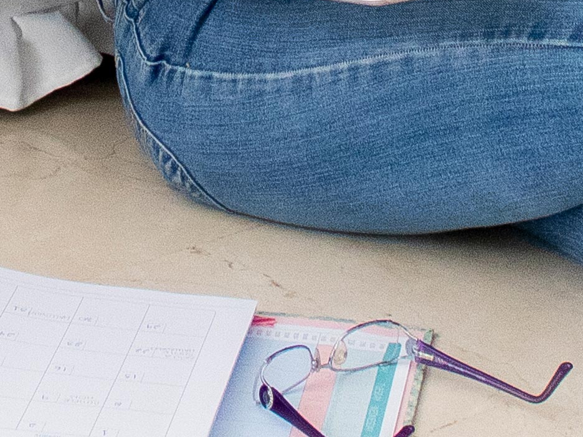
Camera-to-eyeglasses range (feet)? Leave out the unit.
4.0
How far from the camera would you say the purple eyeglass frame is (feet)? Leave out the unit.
4.0
